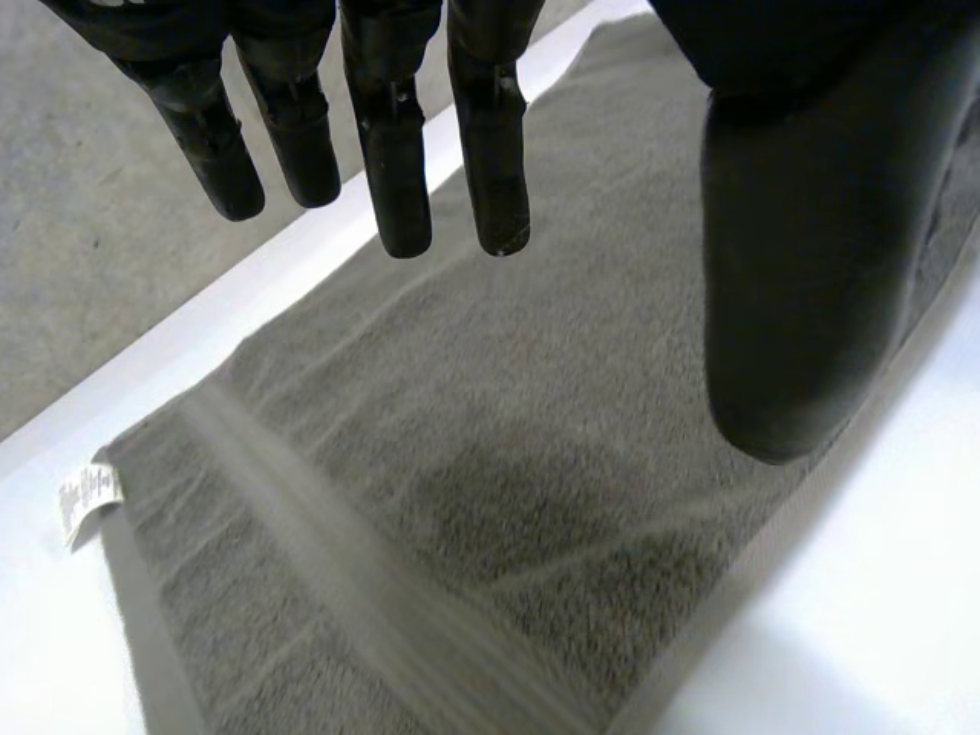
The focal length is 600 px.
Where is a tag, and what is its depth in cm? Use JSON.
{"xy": [91, 499], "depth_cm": 35.6}
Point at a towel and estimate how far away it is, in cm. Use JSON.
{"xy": [461, 507], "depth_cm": 22.8}
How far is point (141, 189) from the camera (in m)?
0.631
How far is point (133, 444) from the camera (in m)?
0.398
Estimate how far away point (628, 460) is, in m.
0.211
